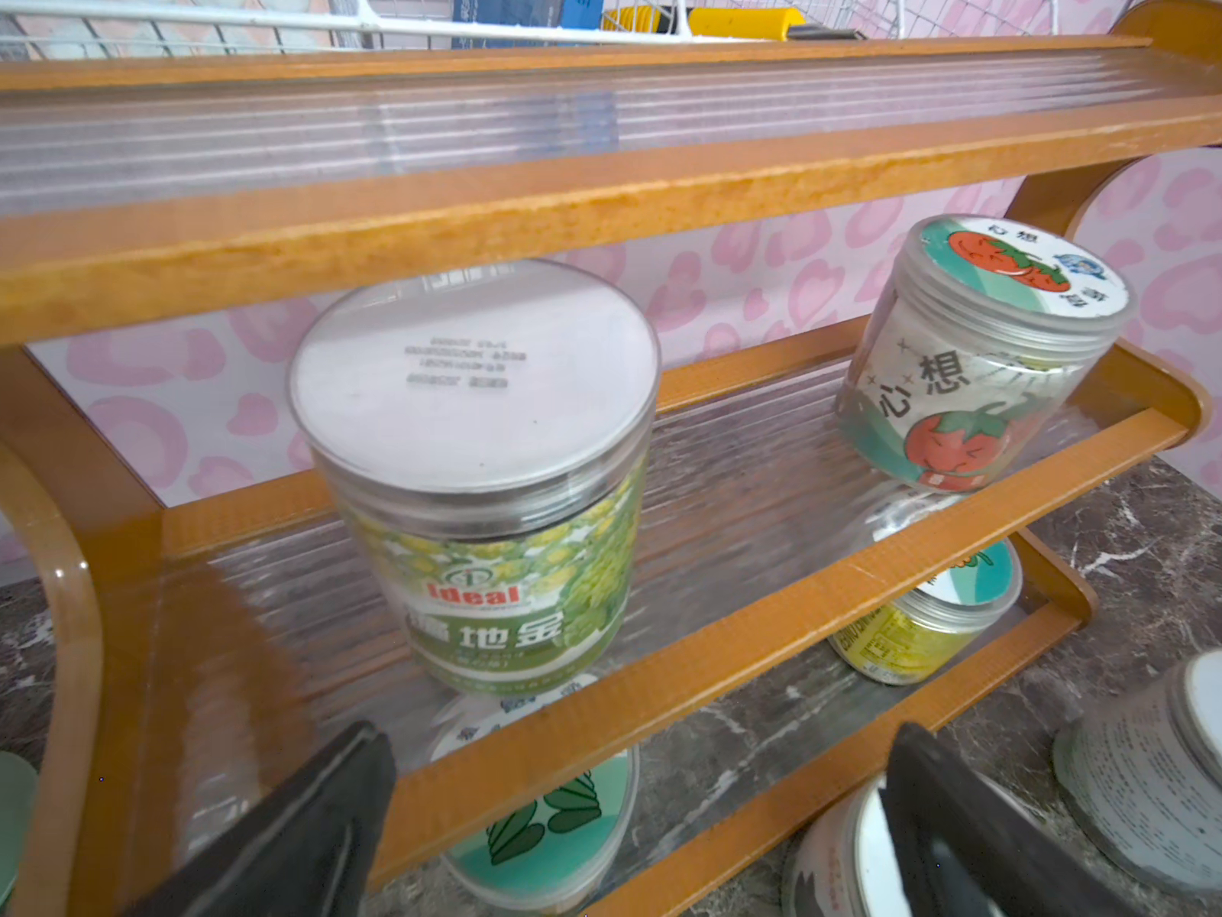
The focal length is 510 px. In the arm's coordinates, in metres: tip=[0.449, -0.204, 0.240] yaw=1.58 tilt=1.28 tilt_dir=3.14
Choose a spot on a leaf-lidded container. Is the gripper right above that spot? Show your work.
Leaf-lidded container: pixel (551, 824)
Spot straight below the gripper: (621, 839)
Error right in the picture ≈ -0.024 m
Error up in the picture ≈ 0.015 m
Picture right, in the arm's axes = (cos(yaw), sin(yaw)) = (cos(1.58), sin(1.58)) = (-0.009, 1.000)
Picture up, in the arm's axes = (-sin(yaw), cos(yaw)) = (-1.000, -0.009)
Move = error right · picture right + error up · picture up = -0.024 · (-0.009, 1.000) + 0.015 · (-1.000, -0.009) = (-0.015, -0.024) m
Goal = tip + move = (0.449, -0.204) + (-0.015, -0.024) = (0.434, -0.228) m
Distance to move = √((-0.015)² + (-0.024)²) = 0.028 m
Lined up (within 0.02 m)? 0.028 ≥ 0.02, so no
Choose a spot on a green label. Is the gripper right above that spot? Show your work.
Green label: pixel (521, 609)
Spot straight below the gripper: (621, 839)
Error right in the picture ≈ -0.027 m
Error up in the picture ≈ 0.032 m
Picture right, in the arm's axes = (cos(yaw), sin(yaw)) = (cos(1.58), sin(1.58)) = (-0.009, 1.000)
Picture up, in the arm's axes = (-sin(yaw), cos(yaw)) = (-1.000, -0.009)
Move = error right · picture right + error up · picture up = -0.027 · (-0.009, 1.000) + 0.032 · (-1.000, -0.009) = (-0.032, -0.027) m
Goal = tip + move = (0.449, -0.204) + (-0.032, -0.027) = (0.417, -0.231) m
Distance to move = √((-0.032)² + (-0.027)²) = 0.042 m
Lined up (within 0.02 m)? 0.042 ≥ 0.02, so no
